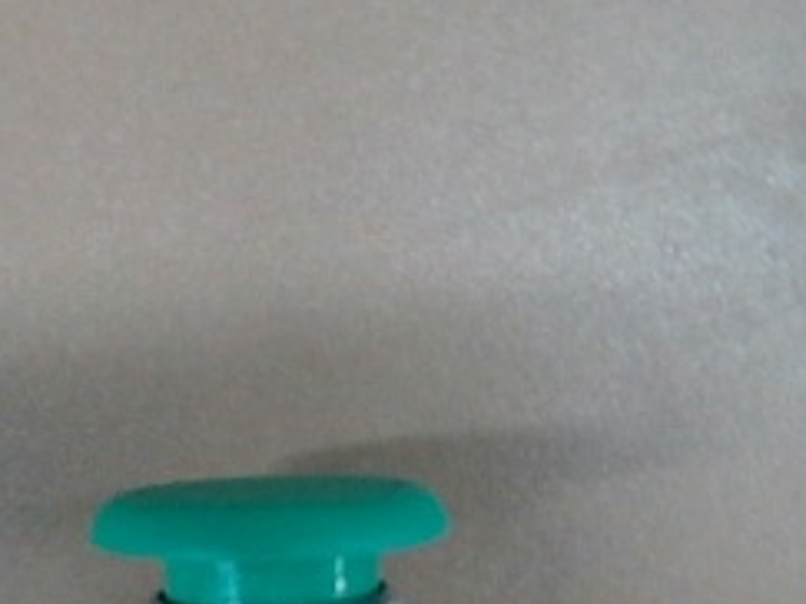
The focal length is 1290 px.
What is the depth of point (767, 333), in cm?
16.5
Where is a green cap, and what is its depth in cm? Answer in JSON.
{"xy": [250, 545], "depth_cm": 13.0}
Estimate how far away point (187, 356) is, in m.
0.168
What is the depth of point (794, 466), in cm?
16.7
